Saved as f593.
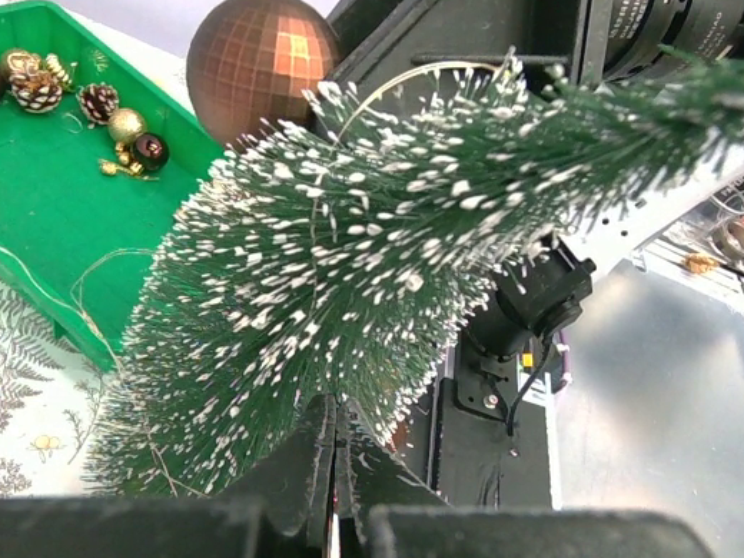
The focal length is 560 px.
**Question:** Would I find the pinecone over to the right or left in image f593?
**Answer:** left

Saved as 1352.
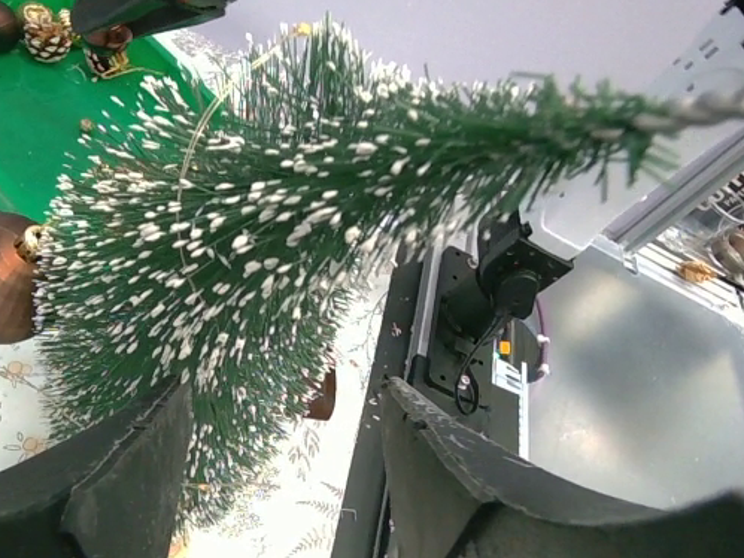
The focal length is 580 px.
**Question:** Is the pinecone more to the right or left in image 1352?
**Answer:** left

